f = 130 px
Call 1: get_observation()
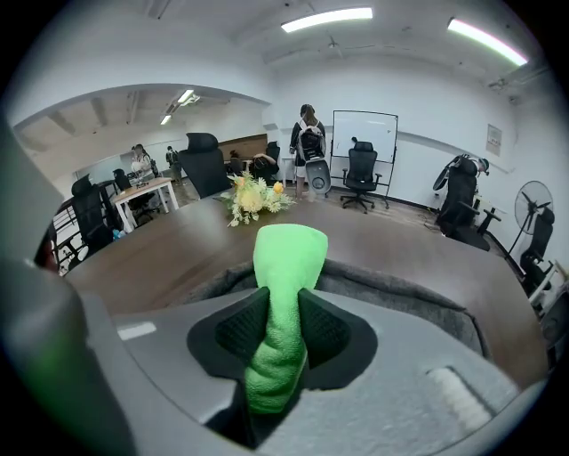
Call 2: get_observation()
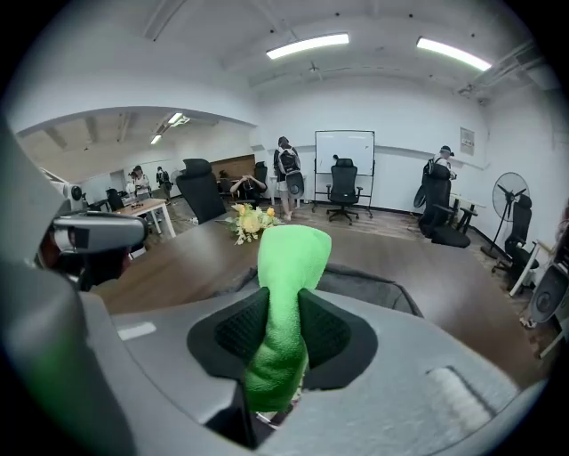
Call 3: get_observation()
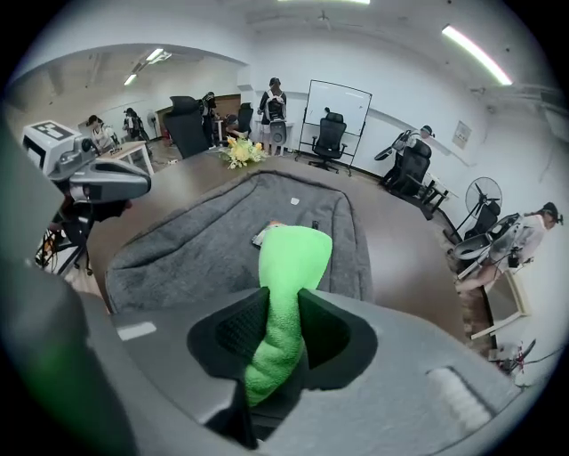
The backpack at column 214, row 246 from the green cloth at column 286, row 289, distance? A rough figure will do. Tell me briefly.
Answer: roughly 14 centimetres
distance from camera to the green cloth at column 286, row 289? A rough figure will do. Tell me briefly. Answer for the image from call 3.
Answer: Approximately 10 centimetres.
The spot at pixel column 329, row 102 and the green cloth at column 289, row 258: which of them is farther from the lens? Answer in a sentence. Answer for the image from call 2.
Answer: The spot at pixel column 329, row 102 sits farther back.
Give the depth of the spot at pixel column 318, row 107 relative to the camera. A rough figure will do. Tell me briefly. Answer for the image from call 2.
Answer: Maybe 232 centimetres.
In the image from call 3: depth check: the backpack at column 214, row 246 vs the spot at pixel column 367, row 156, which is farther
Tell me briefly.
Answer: The spot at pixel column 367, row 156.
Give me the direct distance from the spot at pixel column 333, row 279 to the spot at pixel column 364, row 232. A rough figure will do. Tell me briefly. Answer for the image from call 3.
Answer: ~13 centimetres
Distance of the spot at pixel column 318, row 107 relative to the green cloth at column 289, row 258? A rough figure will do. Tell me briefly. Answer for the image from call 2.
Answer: roughly 343 centimetres
